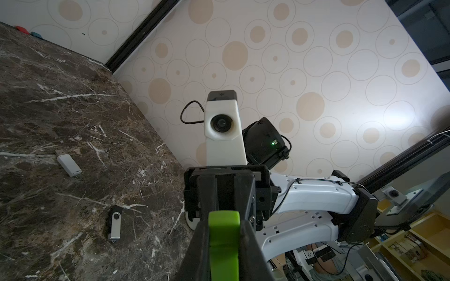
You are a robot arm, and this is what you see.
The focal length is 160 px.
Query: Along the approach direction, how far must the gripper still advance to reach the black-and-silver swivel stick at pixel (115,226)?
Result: The black-and-silver swivel stick at pixel (115,226) is 12.8 centimeters ahead.
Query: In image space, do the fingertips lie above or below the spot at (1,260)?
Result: In the photo, the fingertips are above the spot at (1,260).
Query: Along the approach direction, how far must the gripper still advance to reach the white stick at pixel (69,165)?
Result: The white stick at pixel (69,165) is 17.7 centimeters ahead.
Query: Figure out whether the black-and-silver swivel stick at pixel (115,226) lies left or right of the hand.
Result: That's left.
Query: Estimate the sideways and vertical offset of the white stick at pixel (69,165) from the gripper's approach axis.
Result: To line the gripper up with the white stick at pixel (69,165) in its own frame, it should move 28.3 centimeters left and 8.2 centimeters down.
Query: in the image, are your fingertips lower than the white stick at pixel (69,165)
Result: Yes.
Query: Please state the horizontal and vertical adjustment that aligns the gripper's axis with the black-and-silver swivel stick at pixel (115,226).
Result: The sideways and vertical offset from the gripper's axis to the black-and-silver swivel stick at pixel (115,226) is 19.8 centimeters left and 17.3 centimeters down.
